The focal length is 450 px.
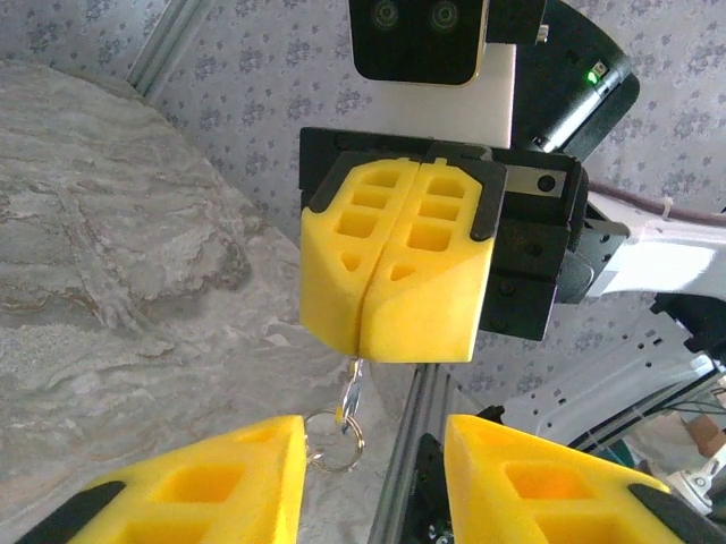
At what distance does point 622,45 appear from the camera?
0.632m

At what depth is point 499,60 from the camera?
0.144 metres

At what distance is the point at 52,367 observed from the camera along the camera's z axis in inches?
13.34

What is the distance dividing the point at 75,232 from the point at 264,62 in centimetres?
45.9

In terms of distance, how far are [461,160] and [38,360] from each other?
358 mm

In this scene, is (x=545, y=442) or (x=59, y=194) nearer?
(x=545, y=442)

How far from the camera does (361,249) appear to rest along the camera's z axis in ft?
0.348

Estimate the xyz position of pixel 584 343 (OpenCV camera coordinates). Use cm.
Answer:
(37.2, 12.3, 76.2)

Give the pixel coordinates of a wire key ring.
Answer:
(338, 438)

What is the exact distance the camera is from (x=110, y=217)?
498 mm

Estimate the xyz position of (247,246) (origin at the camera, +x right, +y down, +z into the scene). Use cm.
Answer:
(-17.8, -3.9, 65.6)

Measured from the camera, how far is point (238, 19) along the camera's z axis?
0.743 meters

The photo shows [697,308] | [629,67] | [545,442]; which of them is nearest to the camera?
[545,442]

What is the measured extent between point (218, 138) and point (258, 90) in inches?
4.64

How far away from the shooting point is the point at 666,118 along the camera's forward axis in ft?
2.114

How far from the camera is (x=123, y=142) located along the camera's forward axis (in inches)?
24.27

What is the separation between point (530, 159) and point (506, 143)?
1.1 cm

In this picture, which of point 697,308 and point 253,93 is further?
point 253,93
